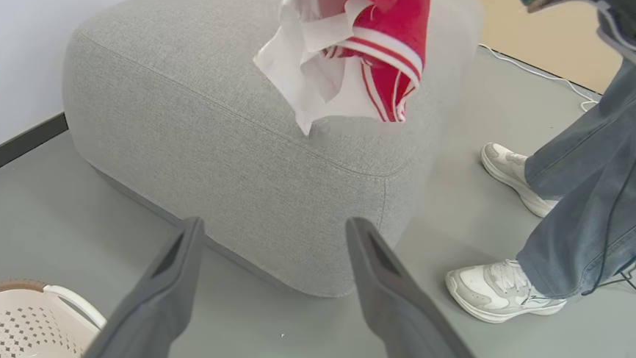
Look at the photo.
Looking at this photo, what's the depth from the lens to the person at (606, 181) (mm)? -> Maybe 634 mm.
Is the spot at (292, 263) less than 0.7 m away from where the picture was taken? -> yes
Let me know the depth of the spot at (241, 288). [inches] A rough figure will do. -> The spot at (241, 288) sits about 25 in away.
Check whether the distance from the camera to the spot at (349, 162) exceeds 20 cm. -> yes
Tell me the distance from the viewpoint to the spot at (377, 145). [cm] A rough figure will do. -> Looks like 44 cm.
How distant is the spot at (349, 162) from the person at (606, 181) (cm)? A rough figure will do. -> I'd say 49 cm.
